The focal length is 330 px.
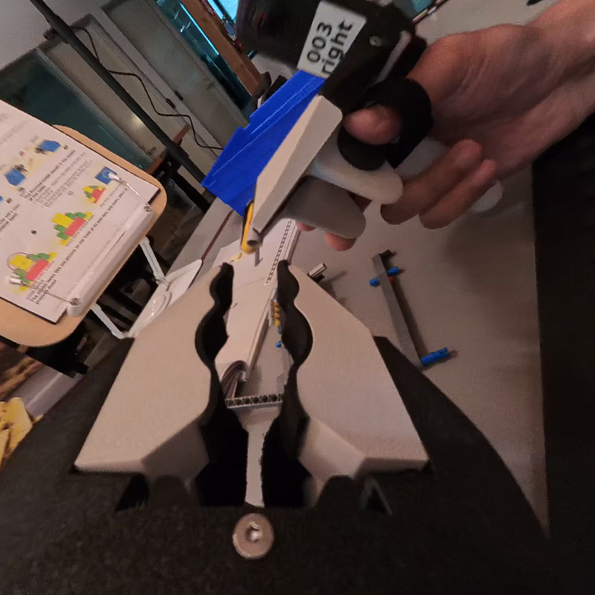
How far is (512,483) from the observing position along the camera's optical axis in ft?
0.213

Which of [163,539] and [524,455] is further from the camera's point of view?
[524,455]

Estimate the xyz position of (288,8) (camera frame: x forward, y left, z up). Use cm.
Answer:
(20.3, 0.8, 17.1)

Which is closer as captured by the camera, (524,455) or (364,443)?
(364,443)

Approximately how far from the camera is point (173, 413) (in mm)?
70

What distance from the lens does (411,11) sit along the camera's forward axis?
27.77 inches

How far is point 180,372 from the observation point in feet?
0.263

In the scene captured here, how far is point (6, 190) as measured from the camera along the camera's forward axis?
17.38 inches

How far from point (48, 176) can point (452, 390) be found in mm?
601

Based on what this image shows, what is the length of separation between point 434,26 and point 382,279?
556mm

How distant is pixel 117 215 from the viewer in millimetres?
500

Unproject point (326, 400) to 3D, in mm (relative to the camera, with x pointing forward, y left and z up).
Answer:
(77, -6, -24)

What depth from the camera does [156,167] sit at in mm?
1955

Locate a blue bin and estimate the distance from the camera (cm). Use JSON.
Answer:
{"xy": [257, 143], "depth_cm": 45.9}

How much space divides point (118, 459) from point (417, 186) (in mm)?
194

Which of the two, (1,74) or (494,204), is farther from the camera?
(1,74)

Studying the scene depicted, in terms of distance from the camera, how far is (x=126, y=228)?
19.61 inches

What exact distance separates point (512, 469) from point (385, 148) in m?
0.155
